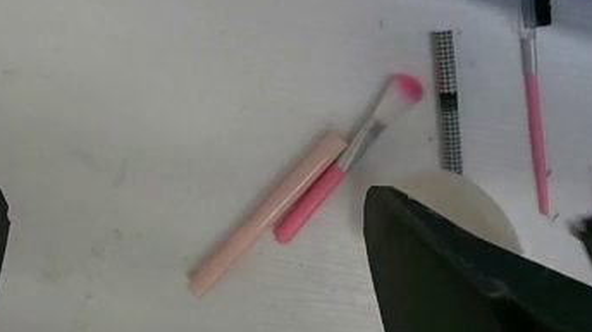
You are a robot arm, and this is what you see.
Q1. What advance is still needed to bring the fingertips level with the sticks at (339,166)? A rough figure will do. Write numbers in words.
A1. Fifteen centimetres.

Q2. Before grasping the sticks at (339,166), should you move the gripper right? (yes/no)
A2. Yes.

